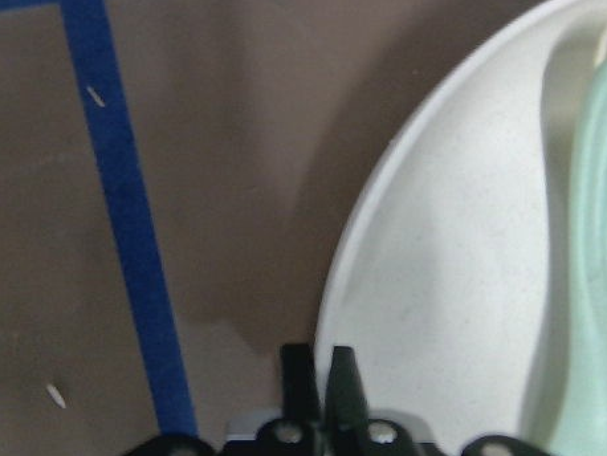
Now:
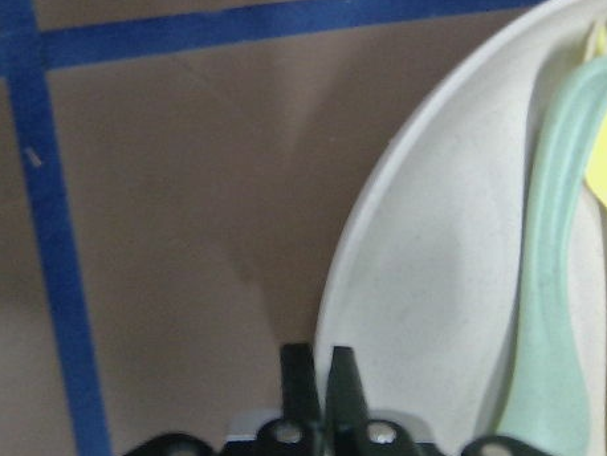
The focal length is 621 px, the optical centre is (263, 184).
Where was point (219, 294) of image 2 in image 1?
[299, 247]
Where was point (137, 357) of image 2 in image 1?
[214, 320]
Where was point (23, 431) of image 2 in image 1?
[96, 407]
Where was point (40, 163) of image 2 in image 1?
[102, 105]
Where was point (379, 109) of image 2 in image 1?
[462, 35]
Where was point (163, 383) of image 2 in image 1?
[243, 348]
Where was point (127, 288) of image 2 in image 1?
[202, 243]
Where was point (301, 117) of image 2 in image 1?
[381, 45]
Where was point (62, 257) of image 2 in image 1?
[132, 211]
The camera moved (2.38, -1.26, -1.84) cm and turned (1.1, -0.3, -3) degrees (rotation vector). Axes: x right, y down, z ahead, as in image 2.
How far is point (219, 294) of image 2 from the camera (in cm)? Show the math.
In image 1: (299, 247)
Lens distortion: small
Without the rotation = (299, 247) rotated by (-1.1, 0.3, 3) degrees = (299, 261)
Shift in x = 299 - 219 = 80 px
Pixels from centre = 299 - 263 = 36 px
Depth = (focal length × move right - pixels from centre × move ahead) / shift = (621 × 2.38 - 36 × (-1.84)) / 80 = (1477.98 - (-66.24)) / 80 = 1544.22 / 80 = 19.3 cm
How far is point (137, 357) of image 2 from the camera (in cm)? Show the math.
In image 1: (214, 320)
Lens distortion: small
Without the rotation = (214, 320) rotated by (-1.1, 0.3, 3) degrees = (210, 330)
Shift in x = 210 - 137 = 73 px
Pixels from centre = 210 - 263 = -53 px
Depth = (focal length × move right - pixels from centre × move ahead) / shift = (621 × 2.38 - (-53) × (-1.84)) / 73 = (1477.98 - 97.52) / 73 = 1380.46 / 73 = 18.9 cm
